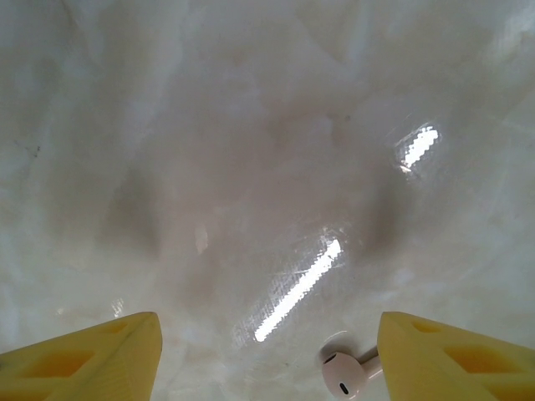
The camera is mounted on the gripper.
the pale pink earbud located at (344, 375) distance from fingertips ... 53 millimeters
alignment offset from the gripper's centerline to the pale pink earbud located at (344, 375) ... right by 29 millimeters, down by 41 millimeters
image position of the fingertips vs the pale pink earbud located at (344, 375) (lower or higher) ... higher
